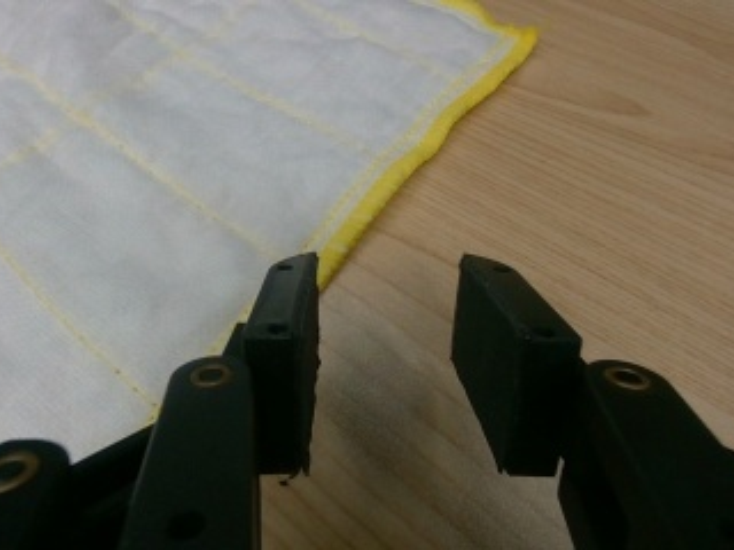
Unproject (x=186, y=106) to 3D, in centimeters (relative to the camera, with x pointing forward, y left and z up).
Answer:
(15.8, 5.8, 5.5)

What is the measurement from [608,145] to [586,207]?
0.099 feet

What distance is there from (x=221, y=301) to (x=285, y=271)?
45mm

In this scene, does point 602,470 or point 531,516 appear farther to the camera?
point 531,516

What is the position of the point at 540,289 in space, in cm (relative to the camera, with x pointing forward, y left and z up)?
(13.7, -4.6, -0.4)

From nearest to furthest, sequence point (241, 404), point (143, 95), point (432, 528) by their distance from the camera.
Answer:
point (241, 404)
point (432, 528)
point (143, 95)

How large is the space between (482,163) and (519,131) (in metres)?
0.021

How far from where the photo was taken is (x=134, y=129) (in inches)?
6.03

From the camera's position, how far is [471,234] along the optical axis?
0.144 meters

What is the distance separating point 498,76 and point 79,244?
0.145m

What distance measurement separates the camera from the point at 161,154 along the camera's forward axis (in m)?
0.149

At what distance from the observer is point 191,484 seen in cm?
4.8

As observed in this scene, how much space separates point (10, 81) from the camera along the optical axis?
0.163 m

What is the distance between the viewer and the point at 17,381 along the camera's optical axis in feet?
0.357

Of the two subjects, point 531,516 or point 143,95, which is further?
point 143,95

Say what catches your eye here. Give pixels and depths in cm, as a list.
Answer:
- cloth (83,173): 14.4 cm

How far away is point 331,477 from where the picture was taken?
0.353ft

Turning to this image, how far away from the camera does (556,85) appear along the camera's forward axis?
0.596 feet
